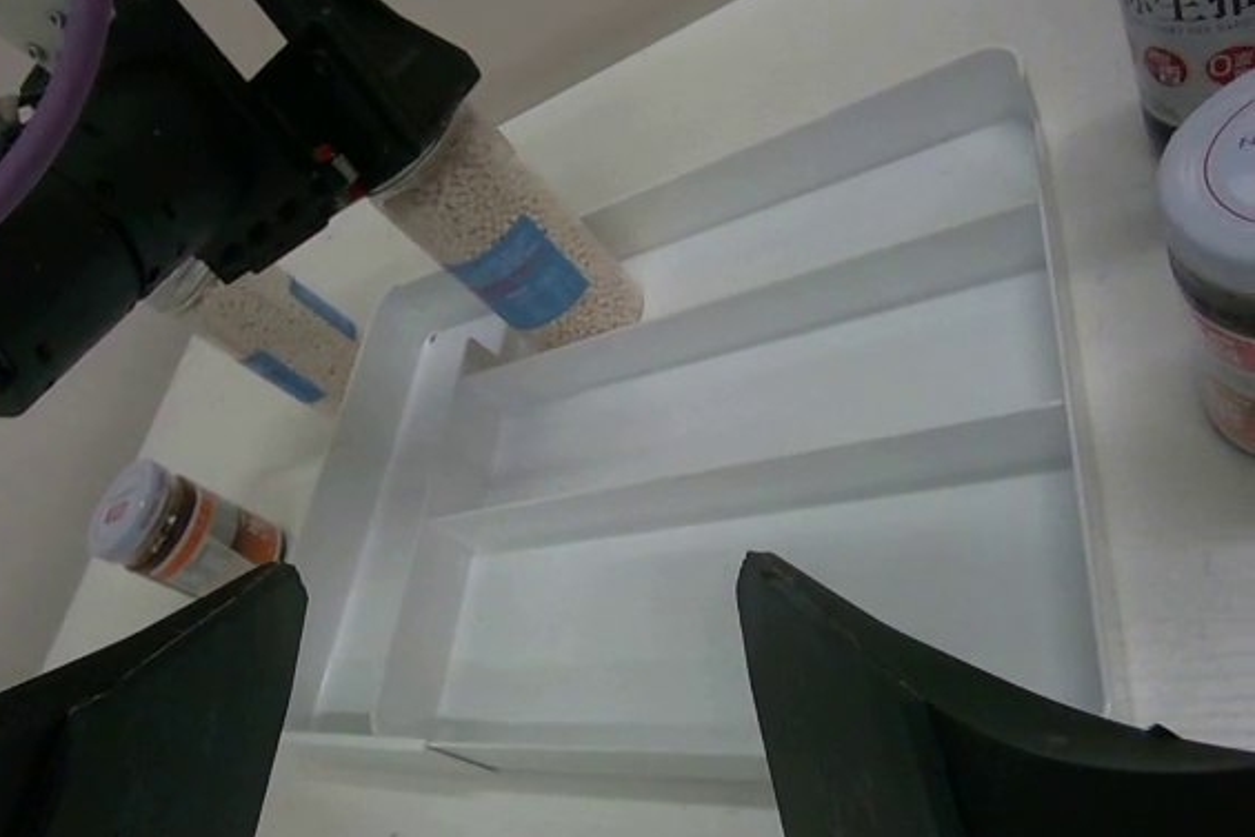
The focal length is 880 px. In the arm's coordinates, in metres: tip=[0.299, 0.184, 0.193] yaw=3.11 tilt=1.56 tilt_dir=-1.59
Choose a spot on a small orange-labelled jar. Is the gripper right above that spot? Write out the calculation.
Small orange-labelled jar: pixel (172, 531)
Where the gripper would land: (899, 818)
Gap right in the picture: about -0.326 m
Gap up in the picture: about 0.199 m
Picture right, in the arm's axes = (cos(yaw), sin(yaw)) = (cos(3.11), sin(3.11)) = (-1.000, 0.032)
Picture up, in the arm's axes = (-sin(yaw), cos(yaw)) = (-0.032, -1.000)
Move = gap right * picture right + gap up * picture up = -0.326 * (-1.000, 0.032) + 0.199 * (-0.032, -1.000) = (0.320, -0.209) m
Target = tip + move = (0.299, 0.184) + (0.320, -0.209) = (0.619, -0.025) m
Distance to move = sqrt(0.320^2 + (-0.209)^2) = 0.382 m
Lined up (within 0.02 m)? 0.382 >= 0.02, so no
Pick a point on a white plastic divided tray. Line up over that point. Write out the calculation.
White plastic divided tray: pixel (834, 398)
Where the gripper would land: (899, 818)
Gap right in the picture: about 0.017 m (measured in the arm's xy plane; from this camera angle, the point appears left of the landing spot)
Gap up in the picture: about 0.153 m
Picture right, in the arm's axes = (cos(yaw), sin(yaw)) = (cos(3.11), sin(3.11)) = (-1.000, 0.032)
Picture up, in the arm's axes = (-sin(yaw), cos(yaw)) = (-0.032, -1.000)
Move = gap right * picture right + gap up * picture up = 0.017 * (-1.000, 0.032) + 0.153 * (-0.032, -1.000) = (-0.022, -0.152) m
Target = tip + move = (0.299, 0.184) + (-0.022, -0.152) = (0.277, 0.032) m
Distance to move = sqrt((-0.022)^2 + (-0.152)^2) = 0.154 m
Lined up before moving (within 0.02 m)? 0.154 >= 0.02, so no
